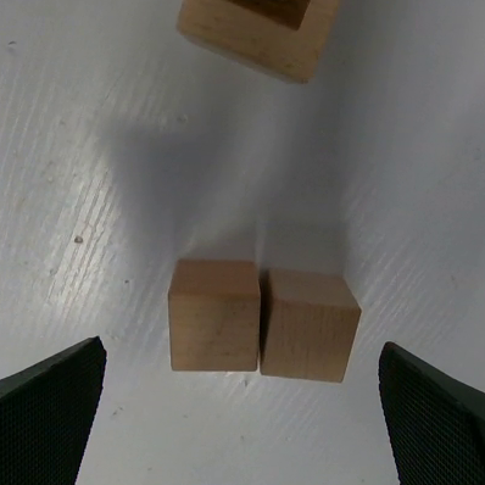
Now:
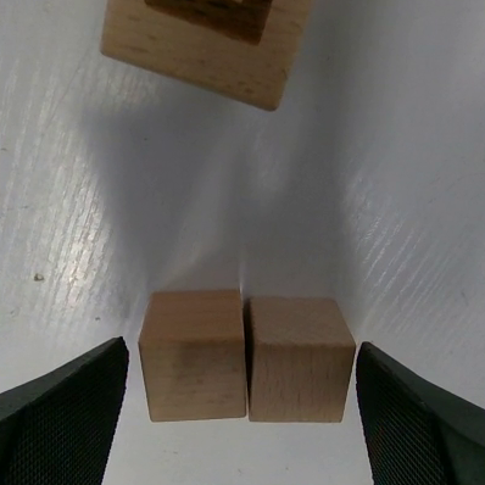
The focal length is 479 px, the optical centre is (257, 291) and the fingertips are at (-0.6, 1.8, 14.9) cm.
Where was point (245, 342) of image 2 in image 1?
[261, 300]
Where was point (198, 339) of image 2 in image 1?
[220, 294]
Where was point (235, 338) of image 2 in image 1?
[253, 295]
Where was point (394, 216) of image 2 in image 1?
[394, 203]
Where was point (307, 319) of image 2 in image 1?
[317, 288]
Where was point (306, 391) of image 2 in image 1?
[314, 349]
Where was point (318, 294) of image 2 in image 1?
[326, 270]
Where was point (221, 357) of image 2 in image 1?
[239, 312]
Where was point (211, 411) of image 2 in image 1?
[226, 363]
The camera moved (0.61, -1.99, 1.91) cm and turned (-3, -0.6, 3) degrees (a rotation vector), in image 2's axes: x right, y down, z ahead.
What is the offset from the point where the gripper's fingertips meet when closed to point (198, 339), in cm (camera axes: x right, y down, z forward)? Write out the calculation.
Match in image 1: (220, 294)
Lens distortion: small
With the camera's turn undone = (220, 294) rotated by (3, 0.6, -3) degrees = (225, 271)
Parallax in y = 271 - 339 = -68 px
Pixels from centre = 271 - 291 = -20 px
Depth = (focal length * move down - pixels from centre * move ahead) / parallax = (479 * (-1.99) - (-20) * 1.91) / (-68) = (-953.21 - (-38.2)) / (-68) = -915.01 / (-68) = 13.5 cm
Right of the camera = (x - centre x) * depth / focal length = (198 - 257) * 13.5 / 479 = -1.7 cm
Down from the camera = (y - centre y) * depth / focal length = (339 - 291) * 13.5 / 479 = 1.4 cm
Offset = (right, down, depth) - fingertips = (-1.7, 1.4, 13.5) - (-0.6, 1.8, 14.9) = (-1.1, -0.4, -1.4) cm
Between the fingers? maybe
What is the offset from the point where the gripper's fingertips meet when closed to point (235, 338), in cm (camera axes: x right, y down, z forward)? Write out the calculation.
Match in image 1: (253, 295)
Lens distortion: small
With the camera's turn undone = (253, 295) rotated by (3, 0.6, -3) degrees = (258, 270)
Parallax in y = 270 - 338 = -68 px
Pixels from centre = 270 - 291 = -21 px
Depth = (focal length * move down - pixels from centre * move ahead) / parallax = (479 * (-1.99) - (-21) * 1.91) / (-68) = (-953.21 - (-40.11)) / (-68) = -913.1 / (-68) = 13.4 cm
Right of the camera = (x - centre x) * depth / focal length = (235 - 257) * 13.4 / 479 = -0.6 cm
Down from the camera = (y - centre y) * depth / focal length = (338 - 291) * 13.4 / 479 = 1.3 cm
Offset = (right, down, depth) - fingertips = (-0.6, 1.3, 13.4) - (-0.6, 1.8, 14.9) = (0.0, -0.5, -1.5) cm
Between the fingers? maybe
